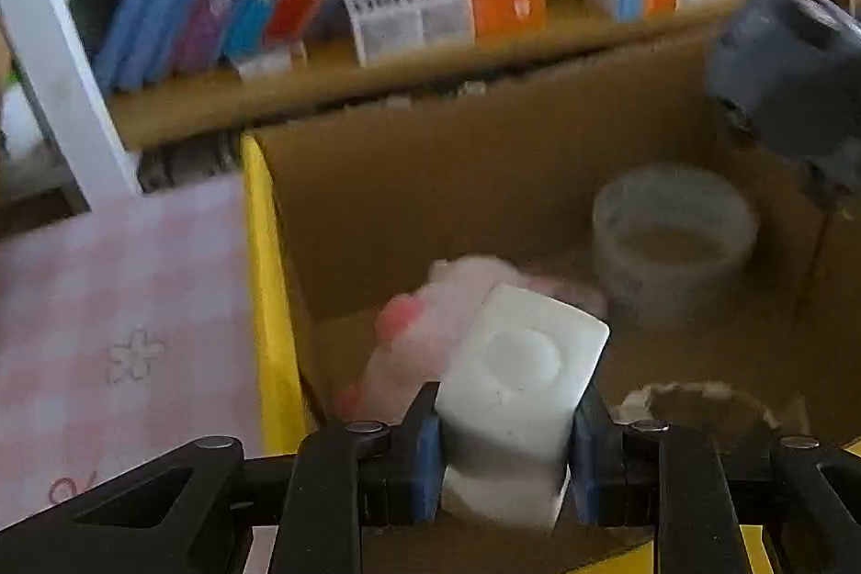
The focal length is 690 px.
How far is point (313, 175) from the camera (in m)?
0.292
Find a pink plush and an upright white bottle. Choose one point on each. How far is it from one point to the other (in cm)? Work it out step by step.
Pink plush: pixel (418, 332), depth ≈ 23.0 cm
Upright white bottle: pixel (522, 403), depth ≈ 12.4 cm
Difference across the image ≈ 3.4 cm
Depth difference = 23.0 - 12.4 = 10.6 cm
Distance = √(difference across the image² + depth difference²) = √(3.4² + 10.6²) = 11.1 cm
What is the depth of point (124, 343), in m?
0.340
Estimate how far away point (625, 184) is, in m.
0.347
